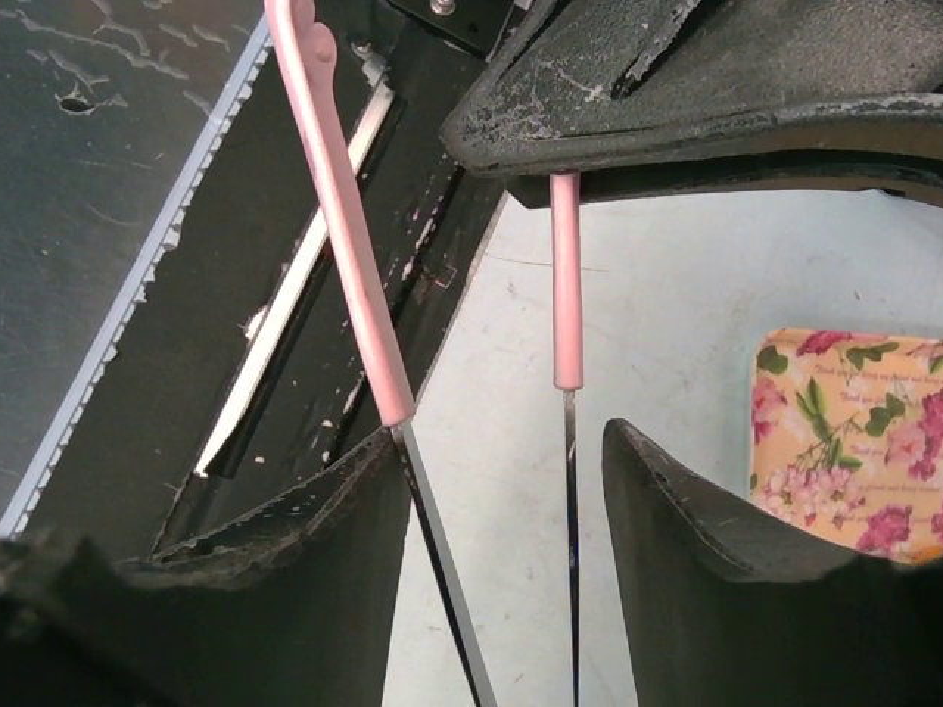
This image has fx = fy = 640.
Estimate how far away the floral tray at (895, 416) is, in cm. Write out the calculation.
Physical span ≈ 14.4 cm
Edges: (918, 551), (936, 341)
Span in the image = sqrt((936 - 918)^2 + (551 - 341)^2) = 211 px
Depth = focal length * physical span / span in the image = 640 * 14.4 / 211 = 43.7 cm
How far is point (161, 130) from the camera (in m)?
0.328
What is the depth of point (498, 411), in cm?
36.7
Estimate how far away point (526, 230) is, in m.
0.378
